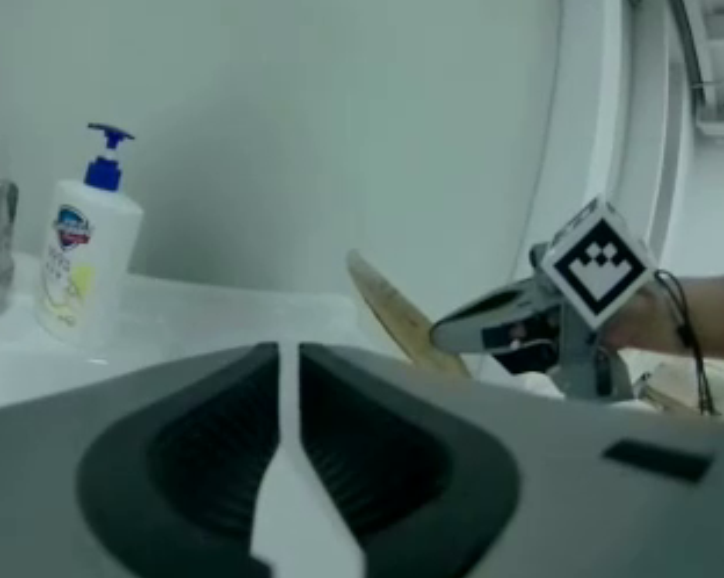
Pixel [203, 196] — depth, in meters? 0.493m
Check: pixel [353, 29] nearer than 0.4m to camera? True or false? False
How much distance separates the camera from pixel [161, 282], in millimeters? 375mm
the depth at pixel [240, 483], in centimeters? 9.8cm
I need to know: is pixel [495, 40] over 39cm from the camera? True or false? True
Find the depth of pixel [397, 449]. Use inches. 3.2in
